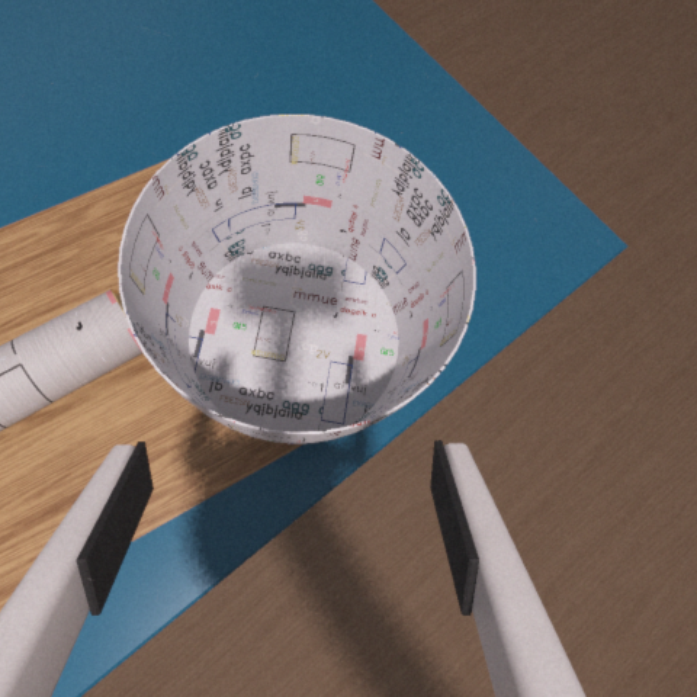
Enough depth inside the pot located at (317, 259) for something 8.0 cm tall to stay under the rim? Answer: yes
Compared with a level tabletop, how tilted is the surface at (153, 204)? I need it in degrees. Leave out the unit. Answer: 86
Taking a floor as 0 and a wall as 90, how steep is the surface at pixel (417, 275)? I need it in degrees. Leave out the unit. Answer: 80
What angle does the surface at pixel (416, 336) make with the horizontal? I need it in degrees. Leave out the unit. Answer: 79
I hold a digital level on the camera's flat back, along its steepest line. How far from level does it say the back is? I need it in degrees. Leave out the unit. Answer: 20
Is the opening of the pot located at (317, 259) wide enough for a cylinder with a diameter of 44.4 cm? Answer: no
